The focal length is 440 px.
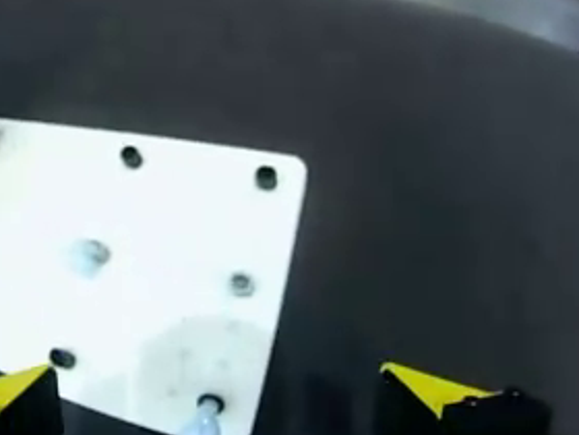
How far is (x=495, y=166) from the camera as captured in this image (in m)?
0.256

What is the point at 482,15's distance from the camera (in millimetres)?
1347

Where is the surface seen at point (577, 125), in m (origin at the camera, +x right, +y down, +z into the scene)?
(0.219, -0.068, 0.272)

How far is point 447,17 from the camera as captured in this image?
1.027 ft

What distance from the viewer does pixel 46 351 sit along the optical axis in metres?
0.200

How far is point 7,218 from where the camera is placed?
230 mm

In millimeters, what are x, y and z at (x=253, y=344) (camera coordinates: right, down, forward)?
(-17, 61, 205)

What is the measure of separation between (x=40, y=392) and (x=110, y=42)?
28.8 cm

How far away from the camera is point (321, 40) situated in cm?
29.6

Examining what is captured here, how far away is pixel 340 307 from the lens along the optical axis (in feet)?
0.721

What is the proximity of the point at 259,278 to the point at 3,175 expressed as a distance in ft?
0.600

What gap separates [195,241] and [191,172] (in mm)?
42

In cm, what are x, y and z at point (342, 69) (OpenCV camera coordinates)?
(3.7, -10.0, 28.5)

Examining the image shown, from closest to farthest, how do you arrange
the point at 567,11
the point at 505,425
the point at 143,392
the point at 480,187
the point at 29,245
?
the point at 505,425 → the point at 143,392 → the point at 29,245 → the point at 480,187 → the point at 567,11

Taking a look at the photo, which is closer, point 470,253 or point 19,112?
point 470,253

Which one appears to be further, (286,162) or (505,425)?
(286,162)

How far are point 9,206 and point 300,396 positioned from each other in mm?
206

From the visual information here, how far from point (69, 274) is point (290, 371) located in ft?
0.425

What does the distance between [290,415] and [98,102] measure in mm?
231

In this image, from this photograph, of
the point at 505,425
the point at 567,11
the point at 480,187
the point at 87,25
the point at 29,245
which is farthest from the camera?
the point at 567,11

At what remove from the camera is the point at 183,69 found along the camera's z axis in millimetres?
283

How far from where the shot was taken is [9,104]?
272 millimetres
